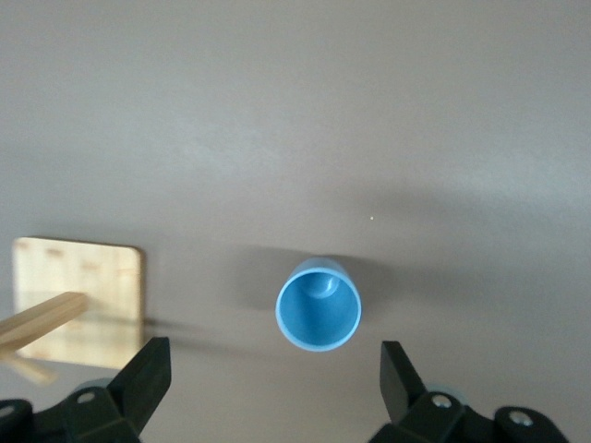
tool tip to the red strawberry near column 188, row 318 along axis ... no red strawberry visible
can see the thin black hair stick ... no
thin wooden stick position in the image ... column 42, row 318
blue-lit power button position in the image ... not visible
